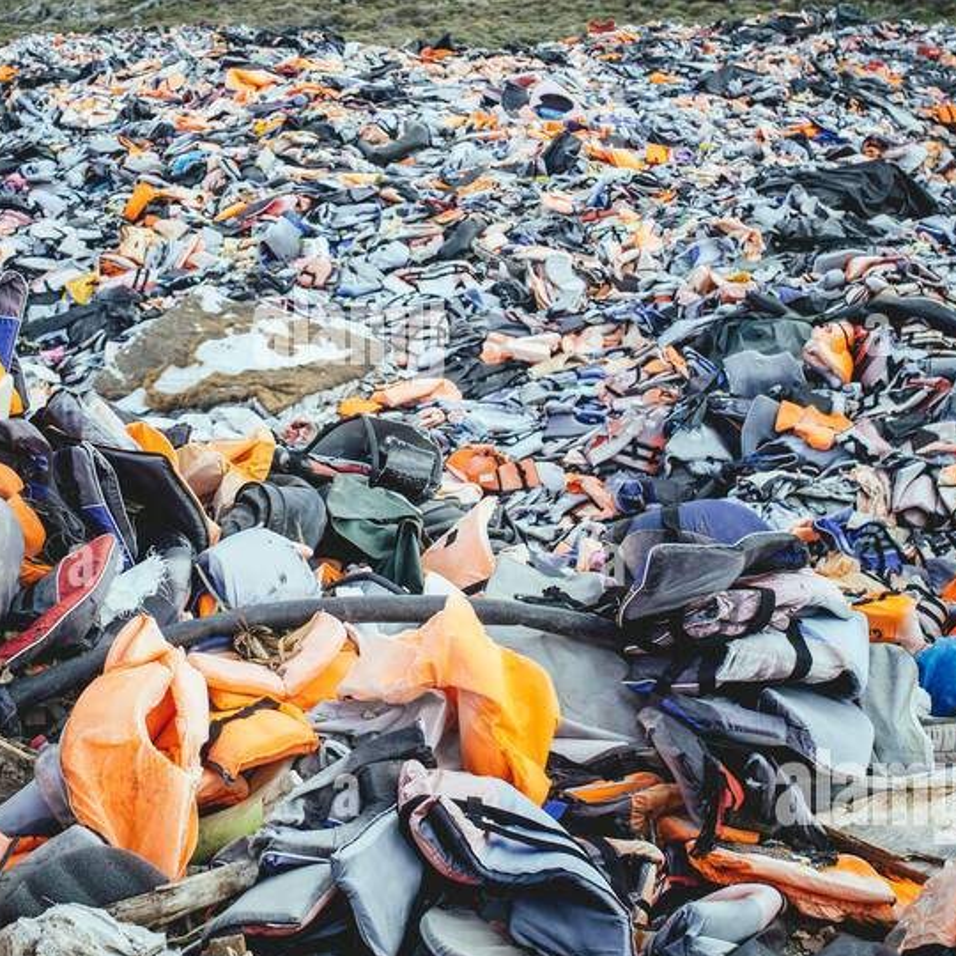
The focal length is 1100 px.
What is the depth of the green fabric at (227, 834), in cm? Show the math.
Endpoints: (190, 859), (264, 812)
True size ≈ 22.7 cm
Size in pixels = √((264 − 190)² + (859 − 812)²) = 88 px
Distance = focal length × true size / size in pixels = 1100 × 22.7 / 88 = 283.8 cm
